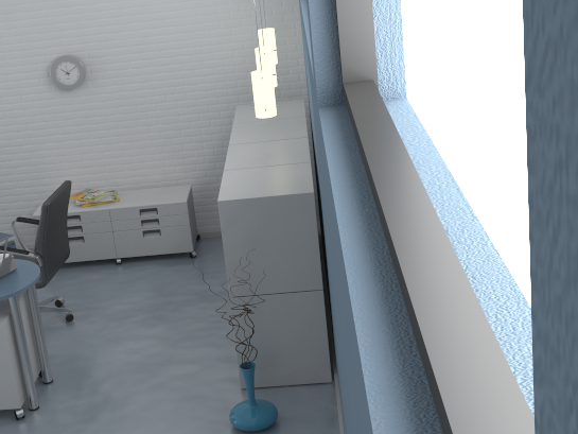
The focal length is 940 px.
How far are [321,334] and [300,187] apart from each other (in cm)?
85

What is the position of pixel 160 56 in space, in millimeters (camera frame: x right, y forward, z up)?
(-1016, 7353, 1269)

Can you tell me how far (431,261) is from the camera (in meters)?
1.64

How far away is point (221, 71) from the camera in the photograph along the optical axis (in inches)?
291

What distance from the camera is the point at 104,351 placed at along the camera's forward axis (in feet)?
19.9

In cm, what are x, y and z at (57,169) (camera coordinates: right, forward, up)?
(-191, 766, 39)

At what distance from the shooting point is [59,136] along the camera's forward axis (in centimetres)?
756

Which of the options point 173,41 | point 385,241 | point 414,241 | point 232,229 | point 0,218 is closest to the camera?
point 414,241

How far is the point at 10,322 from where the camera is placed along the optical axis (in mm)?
5242

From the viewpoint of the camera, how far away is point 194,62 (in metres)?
7.37

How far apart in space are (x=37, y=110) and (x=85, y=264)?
51.5 inches

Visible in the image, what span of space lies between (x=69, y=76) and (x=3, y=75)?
1.80 feet

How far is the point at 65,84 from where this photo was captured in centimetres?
737

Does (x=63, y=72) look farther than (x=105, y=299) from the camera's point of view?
Yes

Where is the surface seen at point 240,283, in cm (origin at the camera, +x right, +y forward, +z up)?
(-27, 523, -37)

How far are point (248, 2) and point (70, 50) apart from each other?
1469 mm

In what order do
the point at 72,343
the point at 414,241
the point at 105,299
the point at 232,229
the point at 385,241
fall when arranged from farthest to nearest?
the point at 105,299 → the point at 72,343 → the point at 232,229 → the point at 385,241 → the point at 414,241

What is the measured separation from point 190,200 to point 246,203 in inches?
98.6

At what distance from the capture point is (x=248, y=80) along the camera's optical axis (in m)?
7.42

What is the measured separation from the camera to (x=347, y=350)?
2.39 meters

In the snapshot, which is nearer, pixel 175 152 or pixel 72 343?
pixel 72 343

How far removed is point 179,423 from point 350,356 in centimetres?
323

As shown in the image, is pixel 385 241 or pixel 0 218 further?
pixel 0 218
